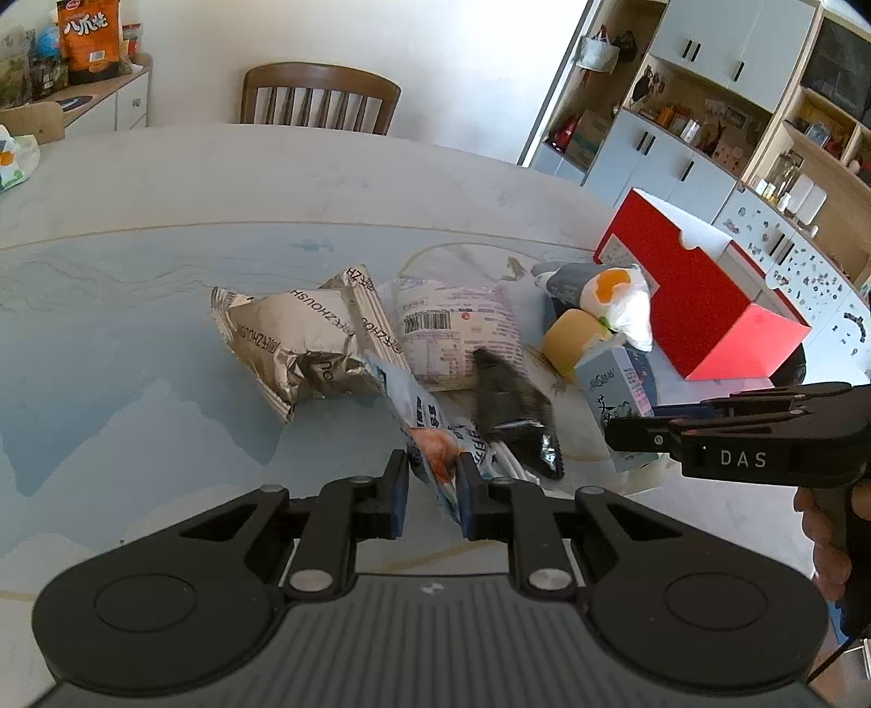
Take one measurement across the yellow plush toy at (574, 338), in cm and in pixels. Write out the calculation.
Real size: about 4.8 cm
Opposite edges: (550, 366), (594, 317)
Apparent size = sqrt((594 - 550)^2 + (366 - 317)^2) = 66 px
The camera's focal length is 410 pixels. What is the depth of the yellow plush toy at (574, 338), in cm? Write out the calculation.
Distance from the camera = focal length * real size / apparent size = 410 * 4.8 / 66 = 29.8 cm
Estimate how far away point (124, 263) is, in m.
0.238
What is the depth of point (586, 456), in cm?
25.1
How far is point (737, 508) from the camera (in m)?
0.259
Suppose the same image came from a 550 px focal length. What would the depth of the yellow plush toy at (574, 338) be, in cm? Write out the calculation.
Distance from the camera = focal length * real size / apparent size = 550 * 4.8 / 66 = 40.0 cm
